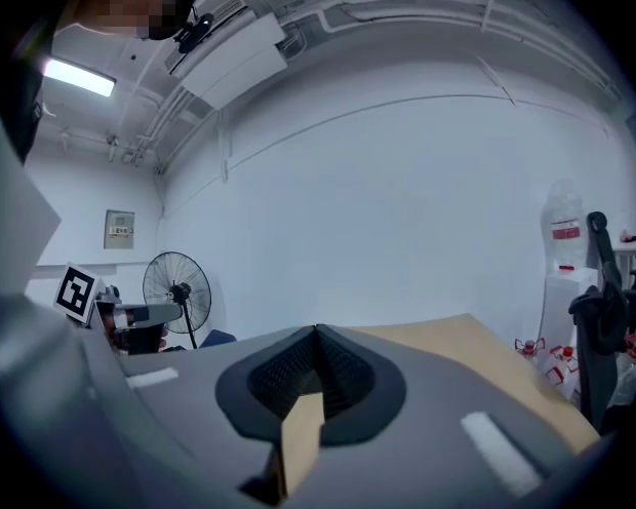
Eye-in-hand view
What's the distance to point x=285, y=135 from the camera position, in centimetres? From the lens, point x=285, y=135 is about 106.4 centimetres away.
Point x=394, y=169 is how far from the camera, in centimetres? Along the camera's viewing axis, point x=394, y=169 is 79.8 centimetres out.
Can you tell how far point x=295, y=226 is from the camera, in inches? The camera sees point x=295, y=226 at a depth of 40.5 inches.
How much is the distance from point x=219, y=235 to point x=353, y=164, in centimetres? Measured point to point, point x=219, y=235 and point x=353, y=164 are 131.0 centimetres apart.
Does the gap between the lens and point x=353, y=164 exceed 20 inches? Yep
